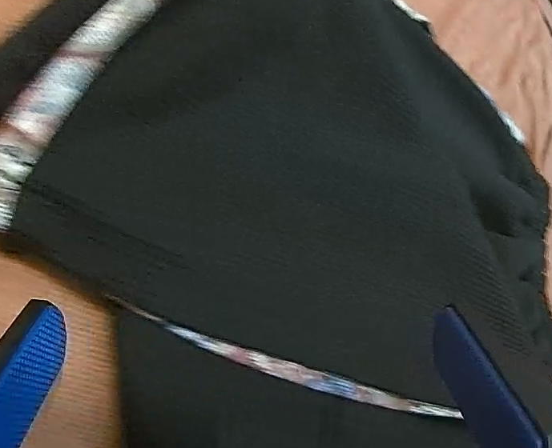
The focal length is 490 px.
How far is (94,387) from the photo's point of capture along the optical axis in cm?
13.1

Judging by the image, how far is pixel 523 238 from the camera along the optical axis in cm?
26.8

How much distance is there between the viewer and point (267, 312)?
15.6cm

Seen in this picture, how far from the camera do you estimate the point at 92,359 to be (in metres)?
0.132

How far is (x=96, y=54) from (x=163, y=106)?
0.087 feet

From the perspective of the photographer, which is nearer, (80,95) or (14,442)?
(14,442)

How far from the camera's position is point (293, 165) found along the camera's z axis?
0.540 feet

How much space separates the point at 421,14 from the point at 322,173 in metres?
0.186

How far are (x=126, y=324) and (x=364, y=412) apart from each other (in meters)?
0.096

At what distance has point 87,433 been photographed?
0.415 ft

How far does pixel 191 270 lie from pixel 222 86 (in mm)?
58

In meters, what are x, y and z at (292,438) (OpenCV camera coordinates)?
(0.007, 0.074, 0.159)

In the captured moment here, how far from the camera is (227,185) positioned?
151 millimetres

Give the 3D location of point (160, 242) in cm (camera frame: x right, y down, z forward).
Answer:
(-3.3, 0.5, 13.8)

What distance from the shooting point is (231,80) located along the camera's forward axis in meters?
0.150

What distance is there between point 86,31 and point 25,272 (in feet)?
0.223

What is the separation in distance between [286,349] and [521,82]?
407 millimetres

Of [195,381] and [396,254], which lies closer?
[195,381]

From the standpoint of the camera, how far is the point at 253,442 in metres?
0.150

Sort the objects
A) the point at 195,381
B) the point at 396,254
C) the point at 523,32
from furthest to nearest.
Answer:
the point at 523,32
the point at 396,254
the point at 195,381

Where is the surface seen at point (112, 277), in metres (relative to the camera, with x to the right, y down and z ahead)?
(-0.045, 0.016, 0.131)

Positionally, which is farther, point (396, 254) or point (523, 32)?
point (523, 32)

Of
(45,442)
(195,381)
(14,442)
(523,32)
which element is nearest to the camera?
(14,442)
